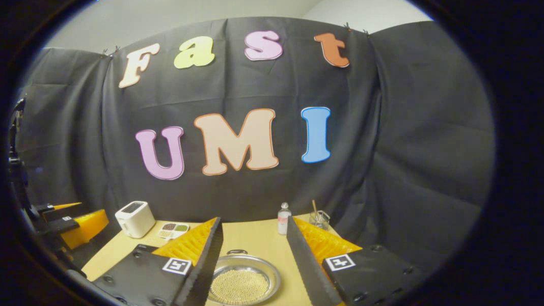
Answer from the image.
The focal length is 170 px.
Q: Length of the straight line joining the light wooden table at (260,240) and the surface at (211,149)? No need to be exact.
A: They're about 53 centimetres apart.
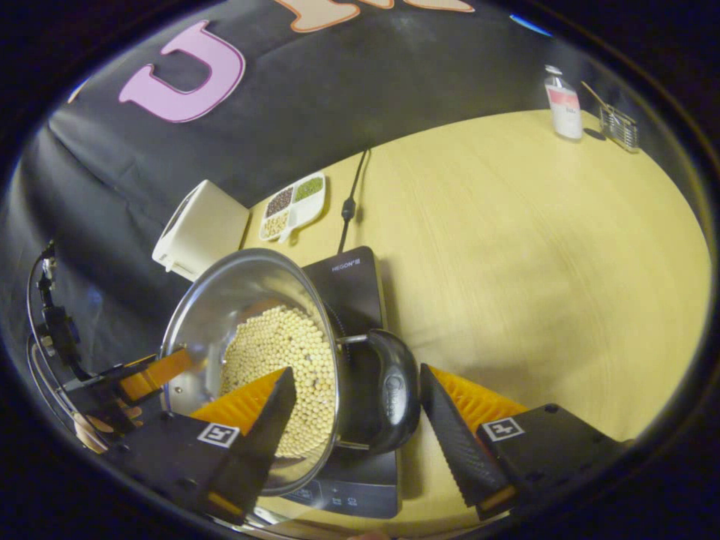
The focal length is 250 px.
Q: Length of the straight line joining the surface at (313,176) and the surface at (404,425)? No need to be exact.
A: They're about 51 centimetres apart.
